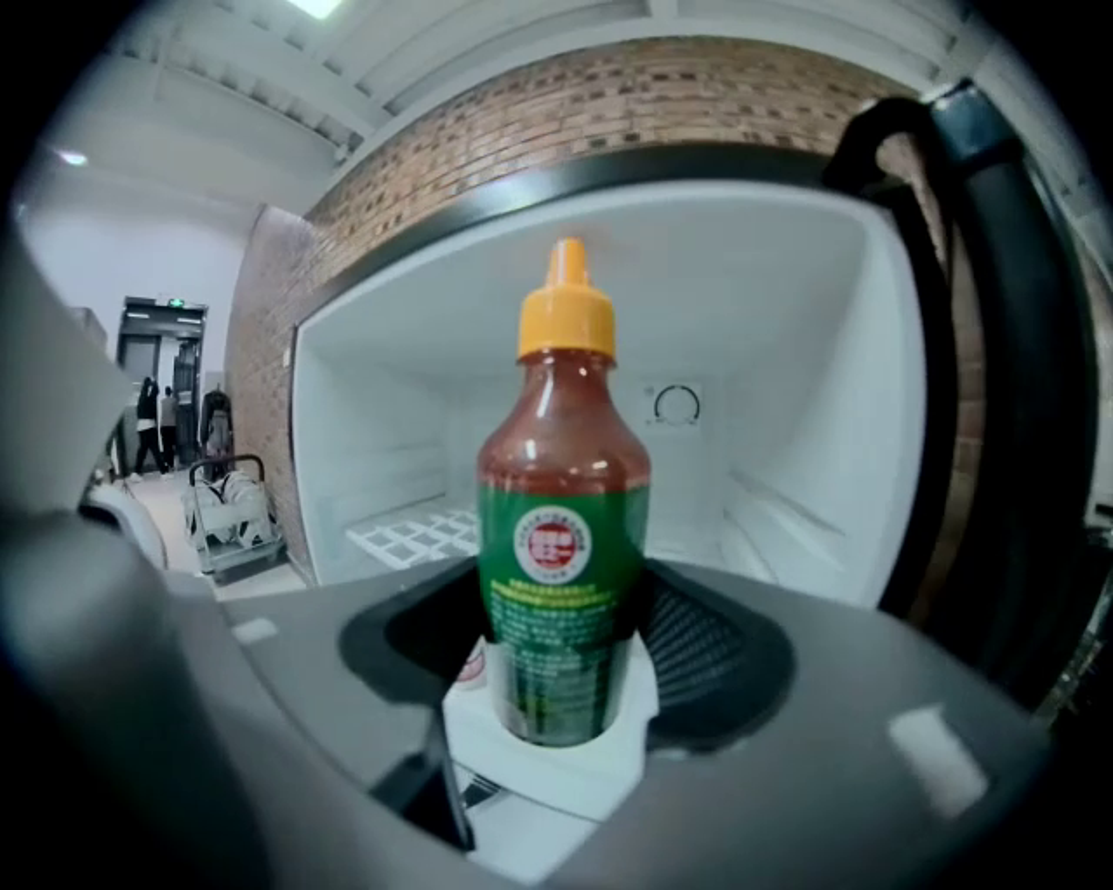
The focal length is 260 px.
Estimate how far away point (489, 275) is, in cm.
11.0
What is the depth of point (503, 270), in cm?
10.6
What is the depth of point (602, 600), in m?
0.06
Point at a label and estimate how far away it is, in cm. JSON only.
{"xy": [559, 560], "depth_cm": 6.1}
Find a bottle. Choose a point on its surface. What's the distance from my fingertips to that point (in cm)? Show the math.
Where the fingertips would meet: at (542, 559), depth ≈ 10.7 cm
Bottle: at (562, 468), depth ≈ 6.1 cm
Forward = object depth - fingertip depth = 6.1 - 10.7 = -4.6 cm
Right of the fingertips ≈ 0.8 cm
Down from the fingertips ≈ -4.5 cm
Straight-line distance = √(forward² + right² + down²) = √((-4.6)² + 0.8² + (-4.5)²) = 6.5 cm
